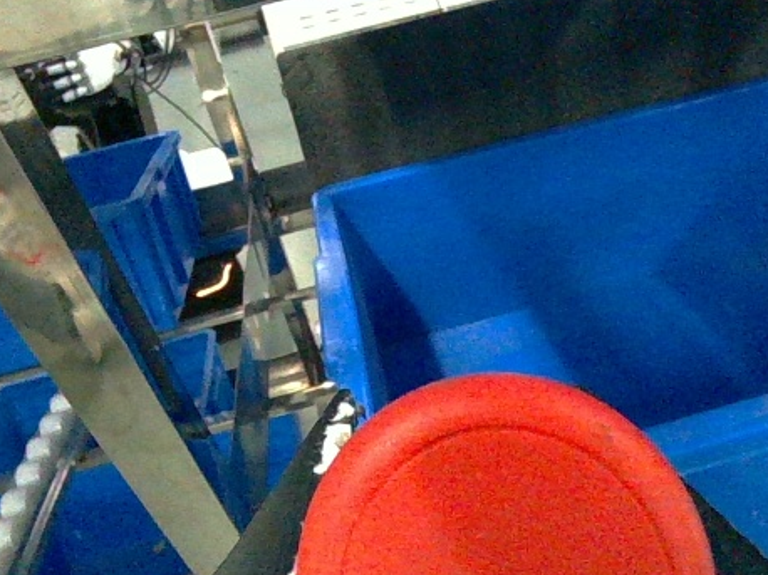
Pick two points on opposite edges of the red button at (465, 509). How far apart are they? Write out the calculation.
Physical span ≈ 3.7 cm
Edges: (309, 509), (696, 509)
Span in pixels = 696 − 309 = 387 px
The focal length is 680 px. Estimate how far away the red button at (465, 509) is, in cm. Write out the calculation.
Distance from the camera = focal length × physical span ÷ span in pixels = 680 × 3.7 ÷ 387 = 6.5 cm
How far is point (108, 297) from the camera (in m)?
0.294
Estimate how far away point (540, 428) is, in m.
0.065
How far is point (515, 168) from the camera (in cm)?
57.1
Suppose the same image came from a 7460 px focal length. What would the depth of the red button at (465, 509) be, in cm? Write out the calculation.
Distance from the camera = focal length × physical span ÷ span in pixels = 7460 × 3.7 ÷ 387 = 71.3 cm
